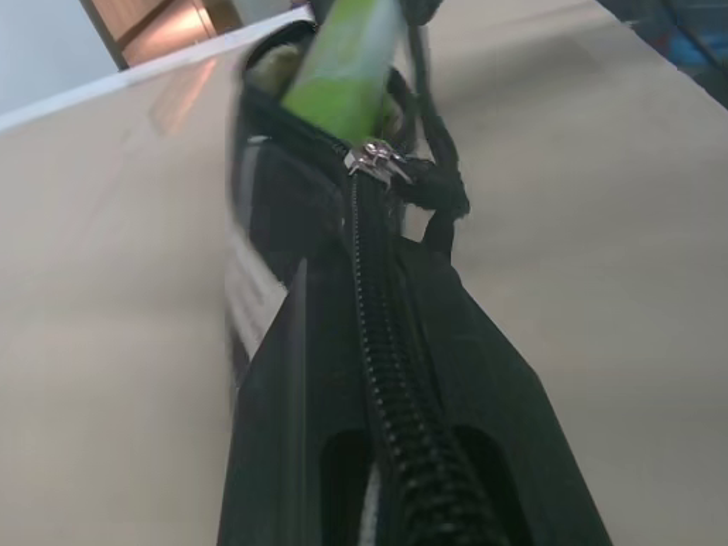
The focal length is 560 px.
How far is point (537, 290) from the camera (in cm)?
21.2
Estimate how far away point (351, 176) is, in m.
0.097
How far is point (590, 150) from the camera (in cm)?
26.9
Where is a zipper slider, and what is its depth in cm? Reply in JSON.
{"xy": [376, 159], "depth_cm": 10.2}
